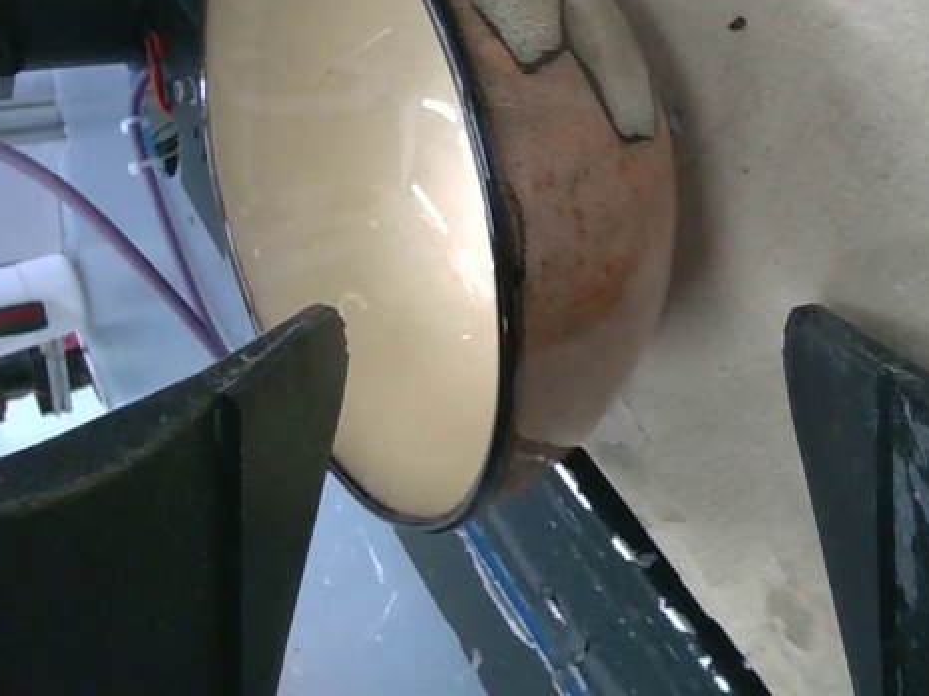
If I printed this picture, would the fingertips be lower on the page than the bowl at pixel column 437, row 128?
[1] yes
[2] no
[1]
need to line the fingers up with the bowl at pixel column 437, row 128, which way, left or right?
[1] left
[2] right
[1]
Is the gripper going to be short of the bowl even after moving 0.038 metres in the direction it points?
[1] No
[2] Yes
[2]
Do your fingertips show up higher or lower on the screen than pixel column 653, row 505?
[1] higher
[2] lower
[1]
